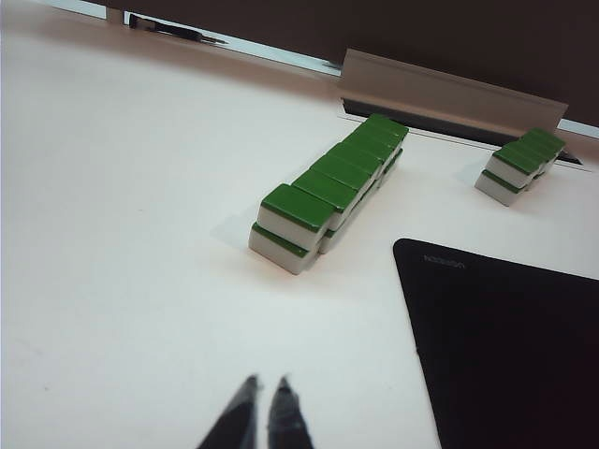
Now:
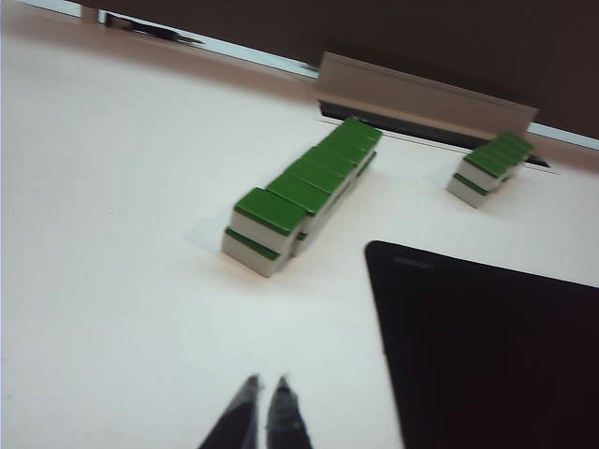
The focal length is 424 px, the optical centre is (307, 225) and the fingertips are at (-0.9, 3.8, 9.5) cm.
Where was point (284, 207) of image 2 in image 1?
[311, 203]
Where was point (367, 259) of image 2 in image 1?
[395, 257]
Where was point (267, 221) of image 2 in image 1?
[295, 217]
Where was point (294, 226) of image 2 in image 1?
[322, 223]
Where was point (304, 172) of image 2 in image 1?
[331, 169]
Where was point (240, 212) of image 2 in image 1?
[267, 208]
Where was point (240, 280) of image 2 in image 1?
[268, 277]
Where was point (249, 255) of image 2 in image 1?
[277, 252]
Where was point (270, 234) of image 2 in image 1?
[298, 230]
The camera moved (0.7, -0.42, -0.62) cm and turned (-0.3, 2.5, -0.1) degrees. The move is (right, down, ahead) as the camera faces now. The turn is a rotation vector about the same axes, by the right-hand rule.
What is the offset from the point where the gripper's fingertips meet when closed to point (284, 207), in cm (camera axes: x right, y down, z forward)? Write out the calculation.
Match in image 1: (311, 203)
Lens distortion: small
With the camera's turn undone = (311, 203) rotated by (0.3, -2.5, 0.1) degrees = (293, 201)
Parallax in x = 293 − 284 = 9 px, too small to triangulate
Estimated depth ≈ 29.6 cm
Right of the camera = (x − centre x) × depth / focal length = (284 − 307) × 29.6 / 424 = -1.6 cm
Down from the camera = (y − centre y) × depth / focal length = (207 − 225) × 29.6 / 424 = -1.3 cm
From the fingertips = (right, down, depth) − fingertips = (-1.6, -1.3, 29.6) − (-0.9, 3.8, 9.5) = (-0.7, -5.1, 20.1) cm
Is that point where the fingertips would close? no
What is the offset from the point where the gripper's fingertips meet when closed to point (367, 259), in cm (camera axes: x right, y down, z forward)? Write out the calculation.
Match in image 1: (395, 257)
Lens distortion: small
With the camera's turn undone = (395, 257) rotated by (0.3, -2.5, 0.1) degrees = (376, 255)
Parallax in x = 376 − 367 = 9 px, too small to triangulate
Estimated depth ≈ 34.6 cm
Right of the camera = (x − centre x) × depth / focal length = (367 − 307) × 34.6 / 424 = 4.9 cm
Down from the camera = (y − centre y) × depth / focal length = (259 − 225) × 34.6 / 424 = 2.8 cm
From the fingertips = (right, down, depth) − fingertips = (4.9, 2.8, 34.6) − (-0.9, 3.8, 9.5) = (5.8, -1.0, 25.1) cm
Is that point where the fingertips would close? no
